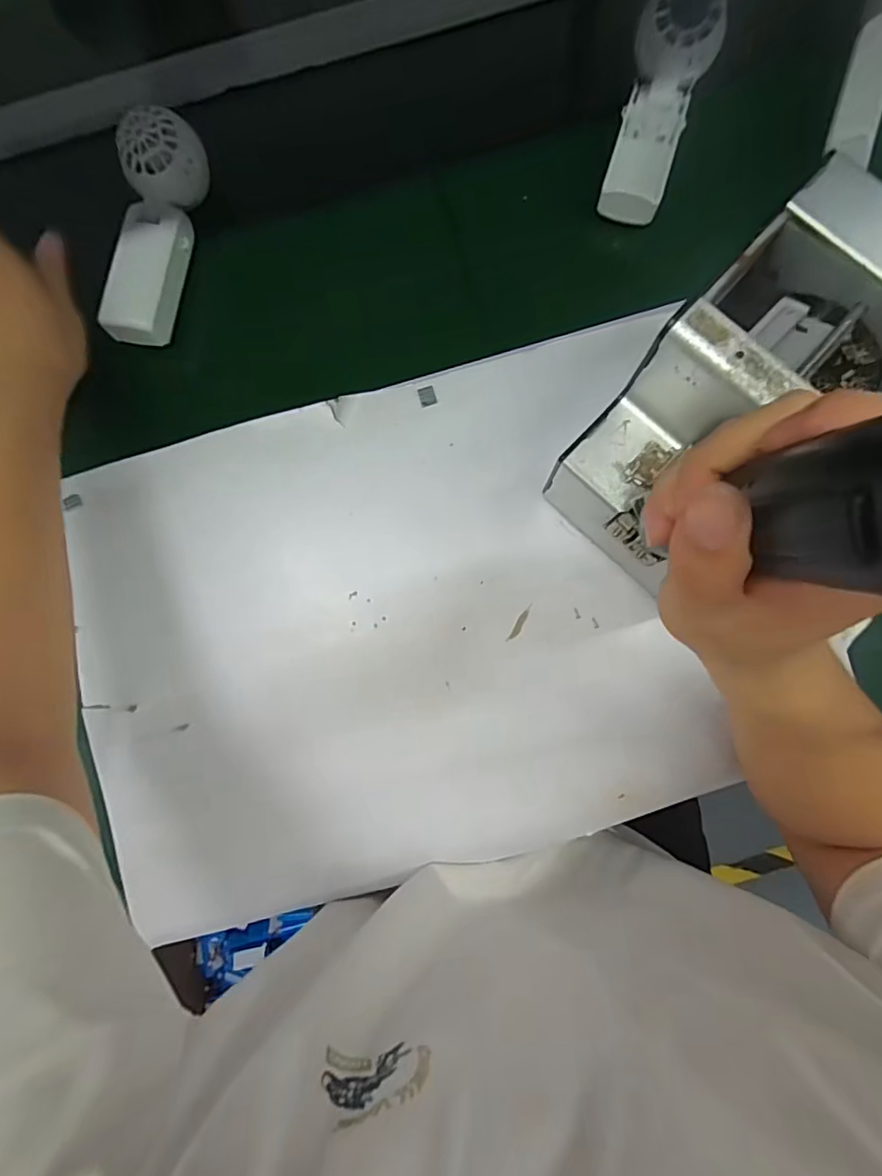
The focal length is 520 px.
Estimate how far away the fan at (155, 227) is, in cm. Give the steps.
Edge pixels: (167, 107), (144, 346)
Real size ≈ 18.0 cm
Apparent size = √((167 - 144)² + (346 - 107)²) = 240 px
Distance from the camera = focal length · real size / apparent size = 520 · 18.0 / 240 = 39.0 cm
